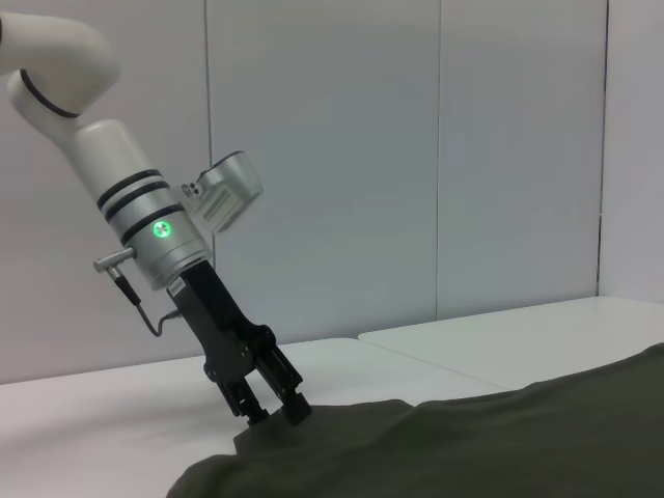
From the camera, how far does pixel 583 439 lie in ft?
1.730

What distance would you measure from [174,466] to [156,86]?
0.486 metres

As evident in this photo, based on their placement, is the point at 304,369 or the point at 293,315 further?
the point at 293,315

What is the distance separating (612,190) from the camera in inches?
48.43

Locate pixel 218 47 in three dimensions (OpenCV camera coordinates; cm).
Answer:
(-15.7, -26.6, 82.7)

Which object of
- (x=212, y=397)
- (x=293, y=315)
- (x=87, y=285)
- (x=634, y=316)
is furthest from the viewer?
(x=634, y=316)

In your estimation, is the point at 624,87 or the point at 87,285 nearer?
the point at 87,285

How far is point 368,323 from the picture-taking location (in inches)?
39.21

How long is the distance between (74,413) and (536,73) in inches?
36.66

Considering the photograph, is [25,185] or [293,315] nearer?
[25,185]

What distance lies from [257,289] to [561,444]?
48.5 cm

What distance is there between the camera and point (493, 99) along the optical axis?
108.8 cm

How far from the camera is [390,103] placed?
978 mm

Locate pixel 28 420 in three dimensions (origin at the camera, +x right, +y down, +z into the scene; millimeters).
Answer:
(-293, 161, 601)

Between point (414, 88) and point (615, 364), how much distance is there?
509 millimetres

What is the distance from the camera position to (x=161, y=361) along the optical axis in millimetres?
816

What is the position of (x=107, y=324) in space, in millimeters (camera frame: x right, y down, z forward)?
(-285, 91, 781)

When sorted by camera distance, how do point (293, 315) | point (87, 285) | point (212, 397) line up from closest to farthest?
point (212, 397), point (87, 285), point (293, 315)

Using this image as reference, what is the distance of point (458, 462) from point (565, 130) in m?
0.874

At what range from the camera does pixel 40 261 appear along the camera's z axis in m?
0.735

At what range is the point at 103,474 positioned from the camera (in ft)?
1.589

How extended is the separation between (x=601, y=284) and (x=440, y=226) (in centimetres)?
42.7

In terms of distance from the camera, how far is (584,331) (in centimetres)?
95.6
